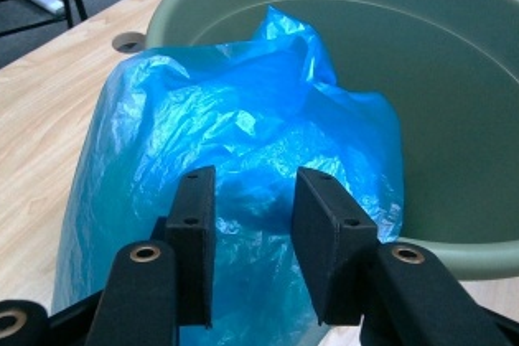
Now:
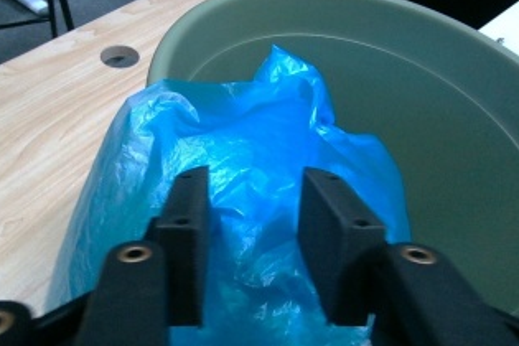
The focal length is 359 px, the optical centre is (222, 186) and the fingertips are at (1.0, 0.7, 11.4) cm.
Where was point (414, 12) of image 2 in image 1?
out of view
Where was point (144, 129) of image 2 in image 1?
[136, 88]
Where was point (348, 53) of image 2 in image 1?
[349, 13]
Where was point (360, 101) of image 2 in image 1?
[364, 61]
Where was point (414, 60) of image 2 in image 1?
[417, 14]
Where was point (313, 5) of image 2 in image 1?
out of view
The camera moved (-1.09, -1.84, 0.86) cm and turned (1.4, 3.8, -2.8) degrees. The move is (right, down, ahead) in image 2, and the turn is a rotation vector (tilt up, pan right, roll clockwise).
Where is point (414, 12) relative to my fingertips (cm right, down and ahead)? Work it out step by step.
In image 1: out of view, so can't triangulate
Estimated depth ≈ 22.4 cm
Right of the camera ≈ 12.1 cm
Down from the camera ≈ -11.0 cm
From the fingertips = (right, down, depth) - fingertips = (12.1, -11.0, 22.4) - (1.0, 0.7, 11.4) = (11.1, -11.7, 11.0) cm
Is that point where the fingertips would close? no
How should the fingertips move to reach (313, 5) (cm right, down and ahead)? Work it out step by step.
In image 1: out of view, so can't triangulate
Estimated depth ≈ 22.8 cm
Right of the camera ≈ 5.9 cm
Down from the camera ≈ -11.6 cm
From the fingertips = (right, down, depth) - fingertips = (5.9, -11.6, 22.8) - (1.0, 0.7, 11.4) = (4.9, -12.3, 11.4) cm
Is that point where the fingertips would close? no
